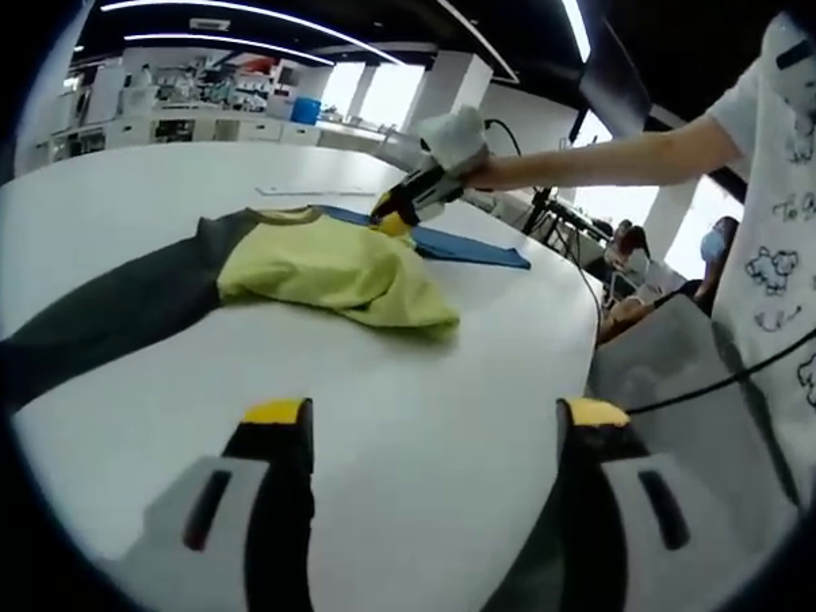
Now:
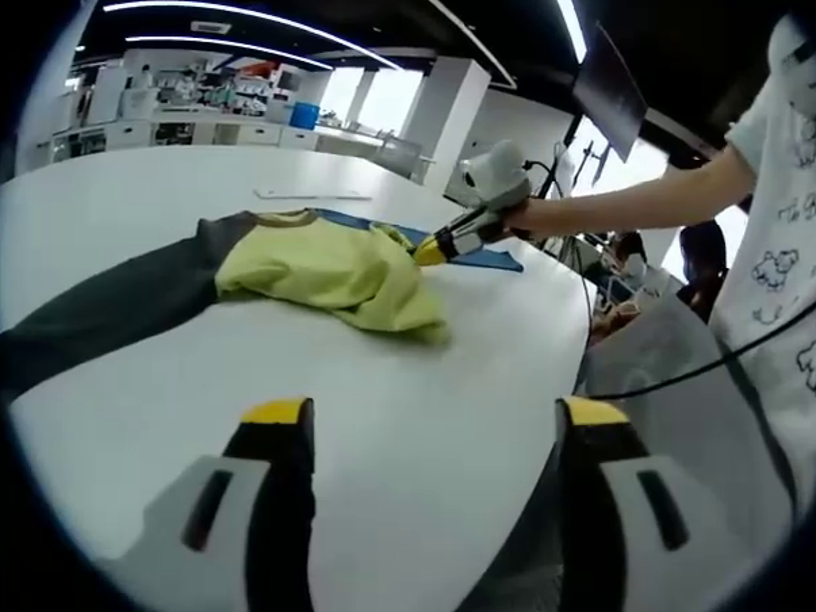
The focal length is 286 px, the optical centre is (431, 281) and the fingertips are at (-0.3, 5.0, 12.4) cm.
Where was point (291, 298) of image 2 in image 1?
[298, 300]
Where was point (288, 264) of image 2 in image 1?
[294, 264]
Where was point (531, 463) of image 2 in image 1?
[543, 467]
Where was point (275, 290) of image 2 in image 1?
[280, 292]
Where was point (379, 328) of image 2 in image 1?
[393, 324]
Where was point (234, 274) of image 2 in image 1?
[237, 276]
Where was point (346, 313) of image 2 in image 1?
[356, 312]
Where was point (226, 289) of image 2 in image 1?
[229, 292]
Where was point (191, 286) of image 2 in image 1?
[193, 289]
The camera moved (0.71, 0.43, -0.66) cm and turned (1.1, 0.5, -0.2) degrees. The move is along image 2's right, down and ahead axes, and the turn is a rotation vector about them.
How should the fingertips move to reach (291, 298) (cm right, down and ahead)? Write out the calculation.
In image 1: (298, 300)
Lens distortion: small
Without the rotation = (298, 300) rotated by (-1.1, -0.5, 0.2) degrees = (295, 305)
Disparity in y = 305 - 298 = 7 px, too small to triangulate
Depth ≈ 24.6 cm
Right of the camera ≈ -13.2 cm
Down from the camera ≈ 1.6 cm
From the fingertips = (right, down, depth) - fingertips = (-13.2, 1.6, 24.6) - (-0.3, 5.0, 12.4) = (-12.9, -3.4, 12.2) cm
Is that point where the fingertips would close? no
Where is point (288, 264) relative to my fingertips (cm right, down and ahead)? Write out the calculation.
In image 1: (294, 264)
Lens distortion: small
Without the rotation = (294, 264) rotated by (-1.1, -0.5, 0.2) degrees = (291, 269)
Disparity in y = 269 - 264 = 5 px, too small to triangulate
Depth ≈ 24.8 cm
Right of the camera ≈ -13.6 cm
Down from the camera ≈ -1.6 cm
From the fingertips = (right, down, depth) - fingertips = (-13.6, -1.6, 24.8) - (-0.3, 5.0, 12.4) = (-13.3, -6.6, 12.4) cm
Is that point where the fingertips would close? no
